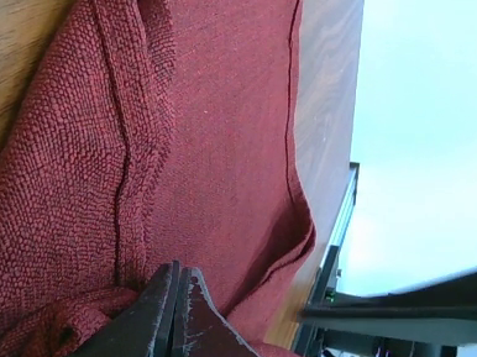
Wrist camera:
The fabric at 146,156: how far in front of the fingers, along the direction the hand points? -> 0.5 inches
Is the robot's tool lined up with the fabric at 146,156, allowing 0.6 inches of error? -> no
